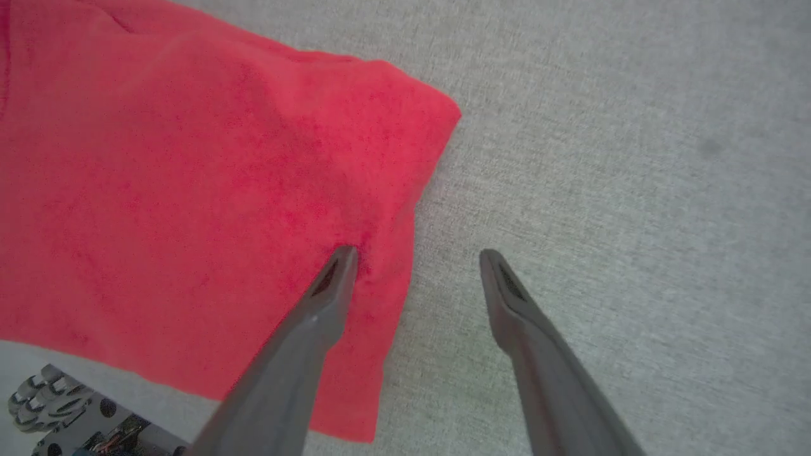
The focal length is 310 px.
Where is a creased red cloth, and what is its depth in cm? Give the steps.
Position in the image: (215, 152)
Opposite edges: (143, 375), (239, 29)
Apparent size = √((239 − 143)² + (375 − 29)²) = 359 px
Actual size ≈ 16.0 cm
Distance = focal length × actual size / apparent size = 310 × 16.0 / 359 = 13.8 cm
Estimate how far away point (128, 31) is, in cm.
14.3
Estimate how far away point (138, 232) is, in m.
0.13
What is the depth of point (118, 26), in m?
0.14
